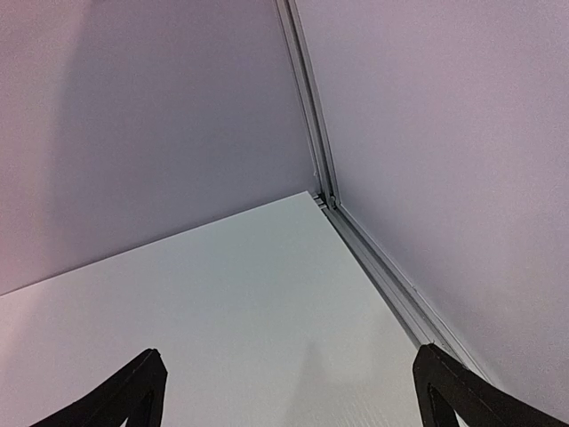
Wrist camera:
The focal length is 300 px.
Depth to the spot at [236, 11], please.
43.7 centimetres
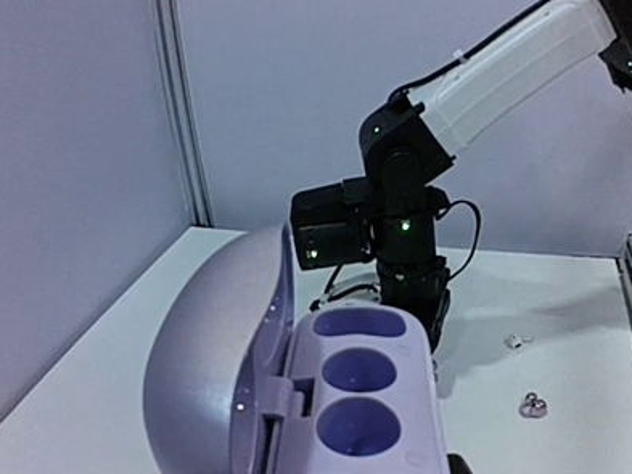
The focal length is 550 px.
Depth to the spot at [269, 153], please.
88.8 centimetres
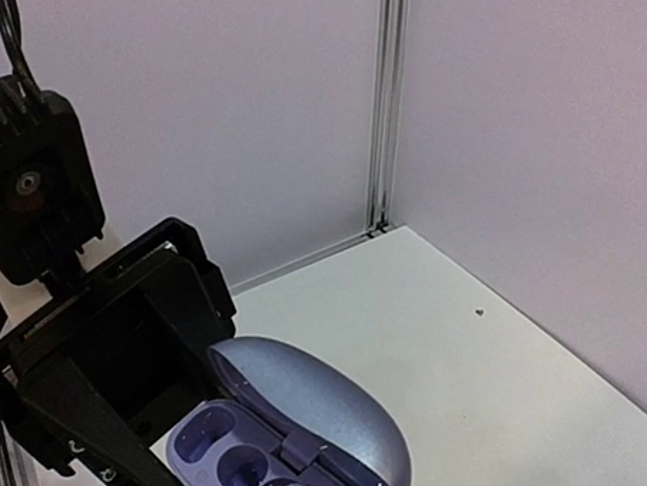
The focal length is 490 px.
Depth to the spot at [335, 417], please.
9.3 centimetres
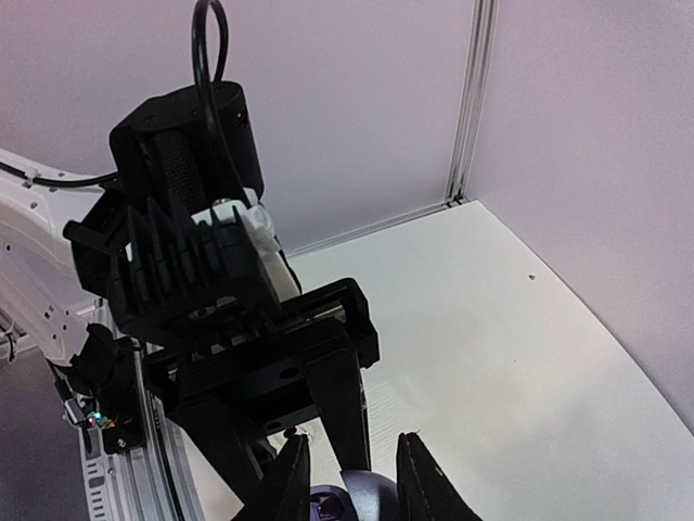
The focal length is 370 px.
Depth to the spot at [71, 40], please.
32.3 centimetres
